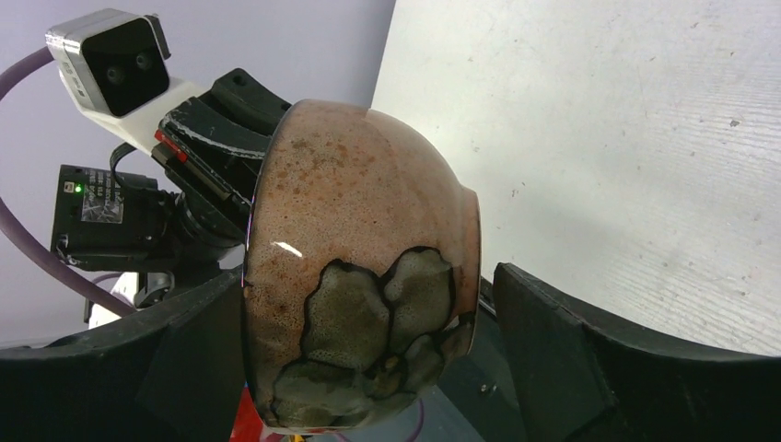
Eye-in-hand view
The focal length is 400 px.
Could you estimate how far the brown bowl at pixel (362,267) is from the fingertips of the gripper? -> 42 millimeters.
